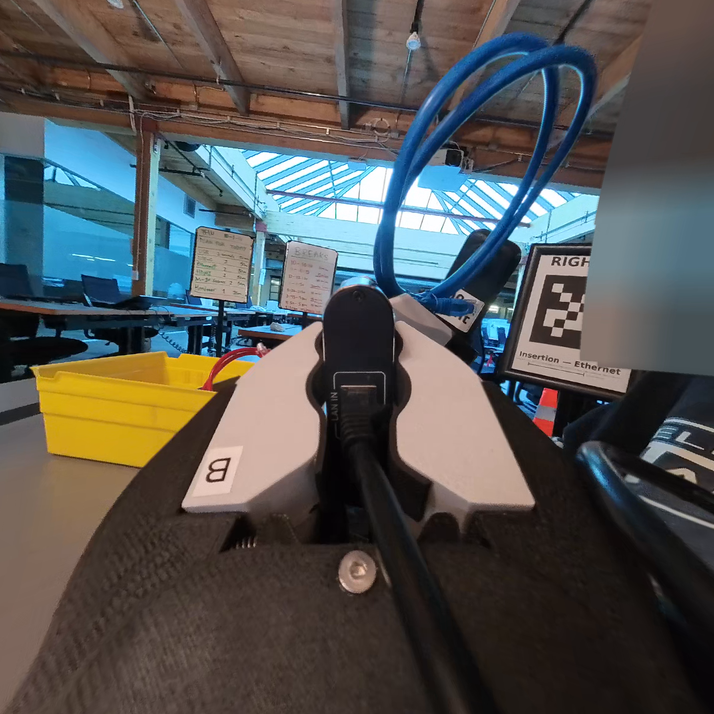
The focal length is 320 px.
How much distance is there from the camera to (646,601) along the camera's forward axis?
5.0 cm

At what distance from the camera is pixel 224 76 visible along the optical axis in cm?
330.5

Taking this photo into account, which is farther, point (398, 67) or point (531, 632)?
point (398, 67)

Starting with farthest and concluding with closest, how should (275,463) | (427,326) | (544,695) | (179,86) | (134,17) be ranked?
(179,86)
(134,17)
(427,326)
(275,463)
(544,695)

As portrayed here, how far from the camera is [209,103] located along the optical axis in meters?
3.960

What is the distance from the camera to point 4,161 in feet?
13.701

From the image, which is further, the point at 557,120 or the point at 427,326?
the point at 557,120

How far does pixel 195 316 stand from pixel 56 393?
11.647 ft

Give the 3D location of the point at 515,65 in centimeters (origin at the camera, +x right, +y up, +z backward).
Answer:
(5.8, 10.6, -11.4)

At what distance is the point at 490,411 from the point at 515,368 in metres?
0.691

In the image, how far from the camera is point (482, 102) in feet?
0.391

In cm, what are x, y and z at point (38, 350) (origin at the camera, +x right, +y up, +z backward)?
(-223.2, 5.2, -229.2)

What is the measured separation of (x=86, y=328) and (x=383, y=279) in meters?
2.702

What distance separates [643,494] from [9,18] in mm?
5926

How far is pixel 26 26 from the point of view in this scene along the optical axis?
10.836 feet

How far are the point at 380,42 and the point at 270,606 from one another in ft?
13.576

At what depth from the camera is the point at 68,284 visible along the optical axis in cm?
462.2

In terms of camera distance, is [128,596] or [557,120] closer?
[128,596]

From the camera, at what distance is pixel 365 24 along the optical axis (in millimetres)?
2759

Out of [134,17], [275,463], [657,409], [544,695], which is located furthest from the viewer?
[134,17]

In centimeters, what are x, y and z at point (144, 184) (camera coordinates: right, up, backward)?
(-270.5, 219.9, -408.3)

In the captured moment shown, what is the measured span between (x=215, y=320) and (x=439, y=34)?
153.67 inches

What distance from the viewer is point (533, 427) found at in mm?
78
